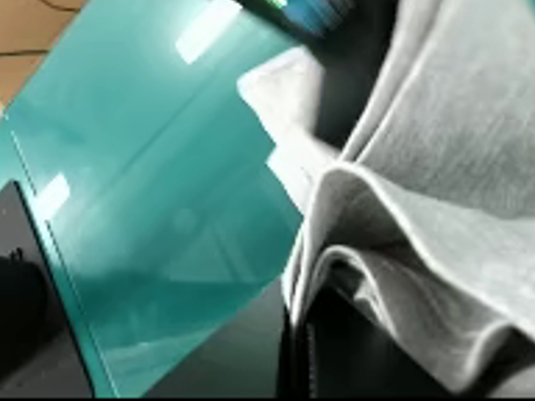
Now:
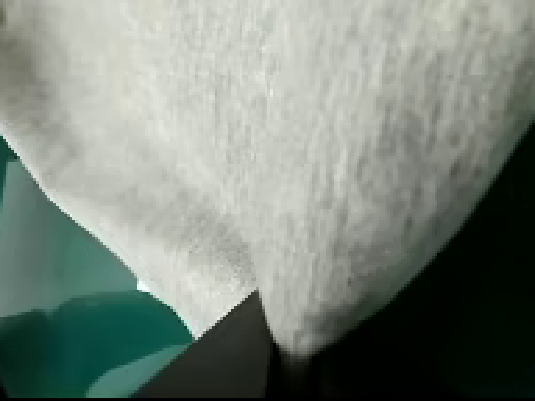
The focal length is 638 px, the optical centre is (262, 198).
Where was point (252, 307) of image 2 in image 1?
on the gripper
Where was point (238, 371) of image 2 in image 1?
on the gripper
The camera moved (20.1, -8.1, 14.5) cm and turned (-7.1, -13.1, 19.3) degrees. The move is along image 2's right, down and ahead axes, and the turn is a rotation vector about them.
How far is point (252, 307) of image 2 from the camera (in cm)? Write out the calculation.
Same point in image 1: it moves with the camera, so can't triangulate
Depth by eye ≈ 14.6 cm
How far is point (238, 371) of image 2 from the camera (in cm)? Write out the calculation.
Same point in image 1: it moves with the camera, so can't triangulate
Depth by eye ≈ 11.2 cm
